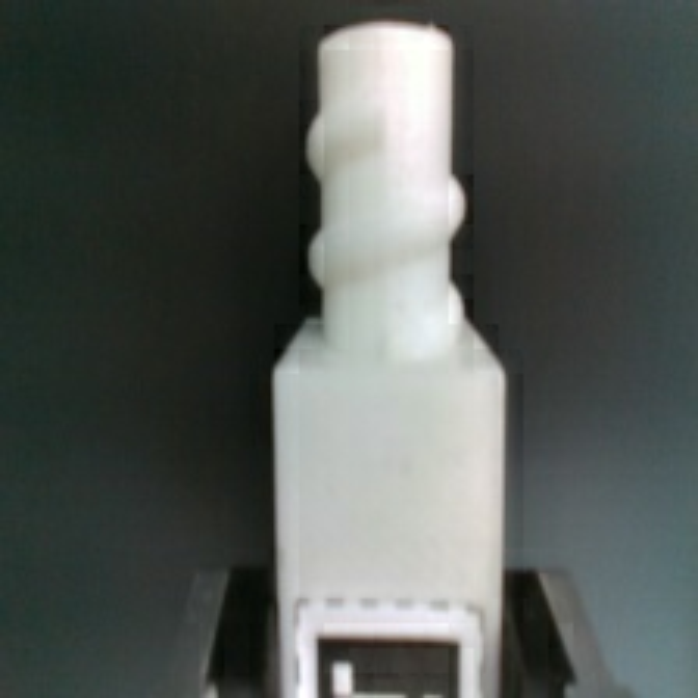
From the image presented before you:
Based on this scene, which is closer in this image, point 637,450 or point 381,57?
point 381,57

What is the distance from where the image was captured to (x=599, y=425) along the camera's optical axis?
110 millimetres

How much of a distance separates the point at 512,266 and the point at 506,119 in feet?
0.06

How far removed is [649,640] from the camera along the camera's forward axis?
114 mm

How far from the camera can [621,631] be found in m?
0.11

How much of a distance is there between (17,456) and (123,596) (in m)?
0.03

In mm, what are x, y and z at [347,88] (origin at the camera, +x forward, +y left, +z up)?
(66, 1, 19)

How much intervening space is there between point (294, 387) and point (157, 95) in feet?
0.21

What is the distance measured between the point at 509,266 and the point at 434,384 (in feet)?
0.17

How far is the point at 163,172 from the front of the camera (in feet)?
0.35

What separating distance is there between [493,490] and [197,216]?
73mm

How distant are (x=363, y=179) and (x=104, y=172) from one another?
0.07 meters

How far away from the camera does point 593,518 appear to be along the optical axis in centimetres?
11.2

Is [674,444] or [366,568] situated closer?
[366,568]

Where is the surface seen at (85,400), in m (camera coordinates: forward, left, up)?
(0.113, 0.061, -0.007)

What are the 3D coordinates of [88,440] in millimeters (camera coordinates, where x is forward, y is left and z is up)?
(114, 61, -13)

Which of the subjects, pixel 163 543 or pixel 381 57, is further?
pixel 163 543

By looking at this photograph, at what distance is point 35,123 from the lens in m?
0.11

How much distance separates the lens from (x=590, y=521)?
0.367ft

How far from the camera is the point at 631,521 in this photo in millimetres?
112

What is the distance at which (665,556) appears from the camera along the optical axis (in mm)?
112
